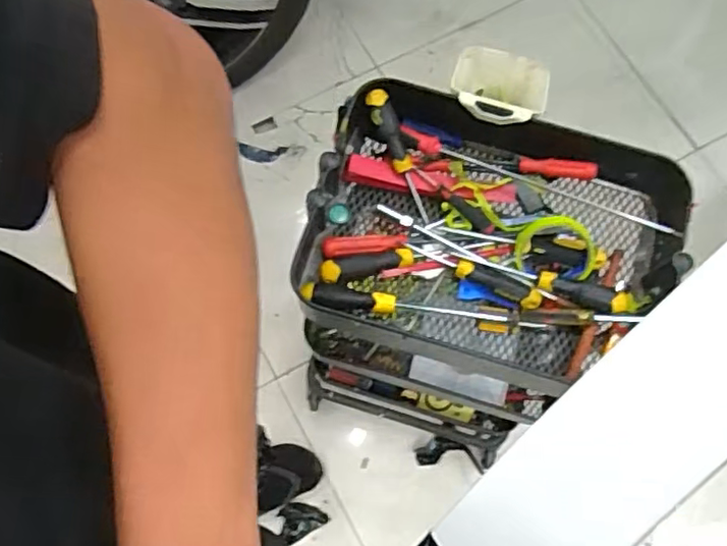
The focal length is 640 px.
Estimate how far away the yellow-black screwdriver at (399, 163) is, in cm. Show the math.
Edge pixels: (373, 89), (427, 223)
Actual size across the line of sight ≈ 18.2 cm
Size in the image = sqrt((427 - 373)^2 + (223 - 89)^2) = 144 px
Depth = focal length * actual size / size in the image = 640 * 18.2 / 144 = 80.9 cm
